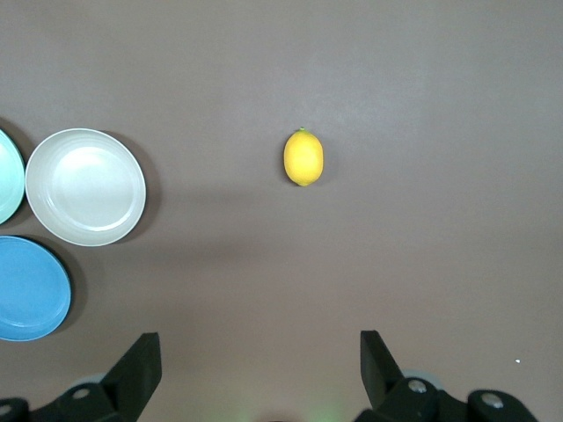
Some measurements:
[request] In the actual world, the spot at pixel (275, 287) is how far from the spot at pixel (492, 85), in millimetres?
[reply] 504
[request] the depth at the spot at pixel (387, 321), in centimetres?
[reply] 64.0
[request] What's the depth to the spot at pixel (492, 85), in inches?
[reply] 22.0
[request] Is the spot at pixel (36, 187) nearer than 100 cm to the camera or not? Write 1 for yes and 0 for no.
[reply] 1
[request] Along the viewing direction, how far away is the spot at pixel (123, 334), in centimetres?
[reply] 63.8
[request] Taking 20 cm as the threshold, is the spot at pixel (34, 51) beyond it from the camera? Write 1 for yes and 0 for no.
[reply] 1
